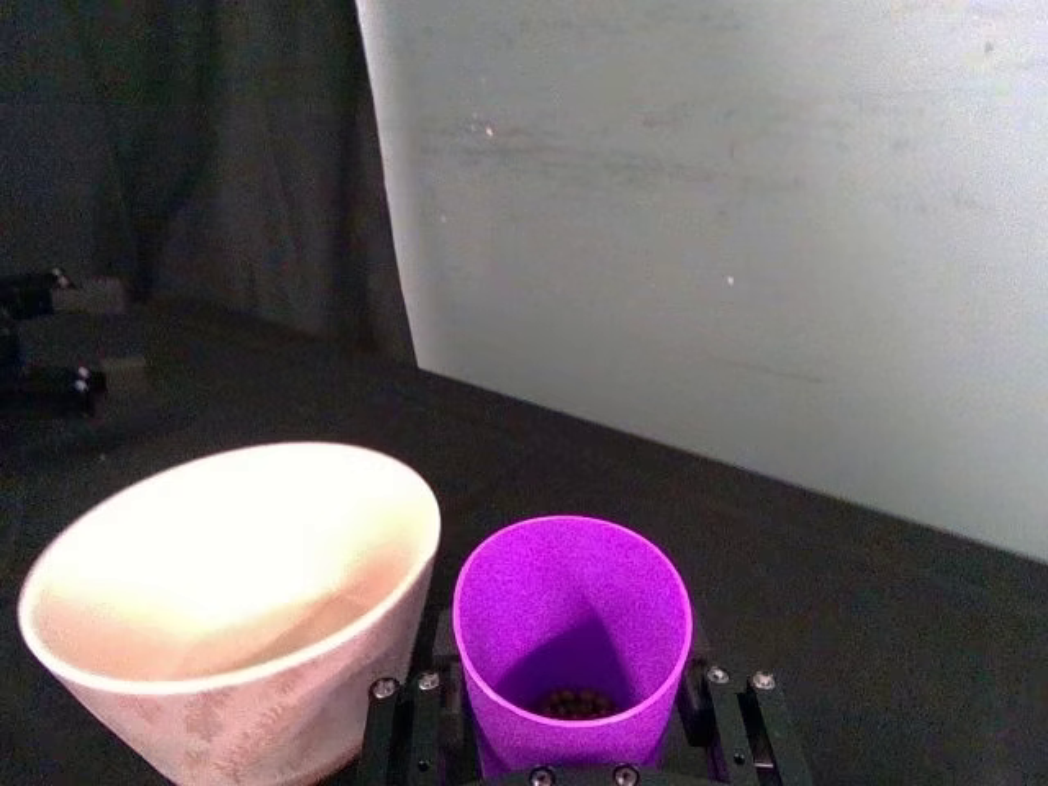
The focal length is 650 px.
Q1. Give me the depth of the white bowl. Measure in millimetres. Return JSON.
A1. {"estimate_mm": 276}

